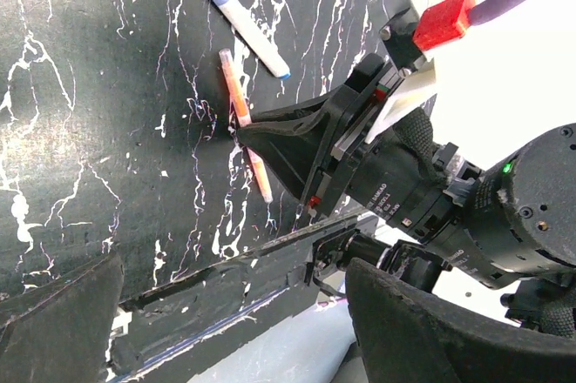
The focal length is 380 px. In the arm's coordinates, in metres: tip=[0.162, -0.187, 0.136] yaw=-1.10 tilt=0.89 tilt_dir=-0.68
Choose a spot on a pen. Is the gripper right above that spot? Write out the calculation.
Pen: pixel (231, 78)
Where the gripper would land: (76, 171)
Offset right in the picture ≈ 0.125 m
Offset up in the picture ≈ 0.033 m
Picture right, in the arm's axes = (cos(yaw), sin(yaw)) = (cos(-1.10), sin(-1.10)) = (0.454, -0.891)
Picture up, in the arm's axes = (-sin(yaw), cos(yaw)) = (0.891, 0.454)
Move = offset right · picture right + offset up · picture up = 0.125 · (0.454, -0.891) + 0.033 · (0.891, 0.454) = (0.086, -0.096) m
Goal = tip + move = (0.162, -0.187) + (0.086, -0.096) = (0.248, -0.283) m
Length of the move = √(0.086² + (-0.096)²) = 0.129 m
Lined up (within 0.02 m)? 0.129 ≥ 0.02, so no
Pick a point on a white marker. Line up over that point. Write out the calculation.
White marker: pixel (274, 67)
Where the gripper would land: (76, 171)
Offset right in the picture ≈ 0.174 m
Offset up in the picture ≈ 0.035 m
Picture right, in the arm's axes = (cos(yaw), sin(yaw)) = (cos(-1.10), sin(-1.10)) = (0.454, -0.891)
Picture up, in the arm's axes = (-sin(yaw), cos(yaw)) = (0.891, 0.454)
Move = offset right · picture right + offset up · picture up = 0.174 · (0.454, -0.891) + 0.035 · (0.891, 0.454) = (0.110, -0.139) m
Goal = tip + move = (0.162, -0.187) + (0.110, -0.139) = (0.272, -0.326) m
Length of the move = √(0.110² + (-0.139)²) = 0.177 m
Lined up already (within 0.02 m)? 0.177 ≥ 0.02, so no
